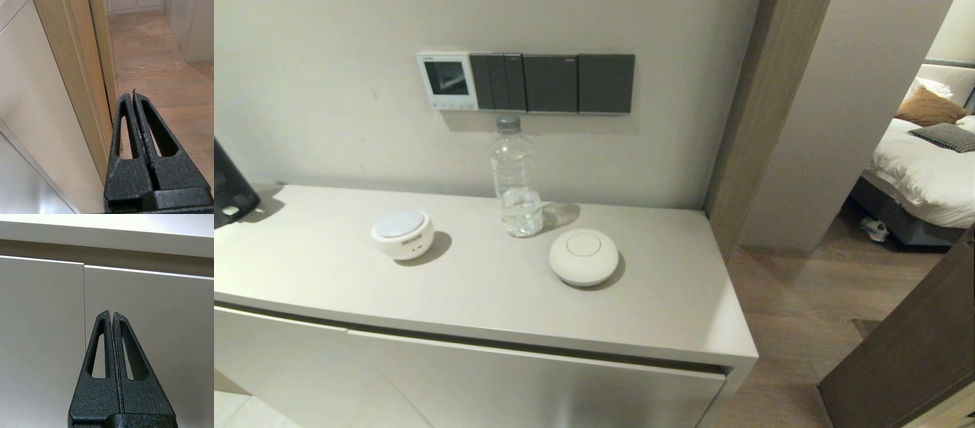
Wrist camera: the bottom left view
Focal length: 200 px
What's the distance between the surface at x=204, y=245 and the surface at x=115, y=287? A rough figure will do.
0.12 meters
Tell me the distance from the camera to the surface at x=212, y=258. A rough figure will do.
0.25 meters
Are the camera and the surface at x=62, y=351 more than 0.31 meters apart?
Yes
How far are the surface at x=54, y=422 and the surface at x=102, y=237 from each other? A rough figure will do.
0.64 meters
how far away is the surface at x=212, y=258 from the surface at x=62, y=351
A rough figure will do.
0.30 meters
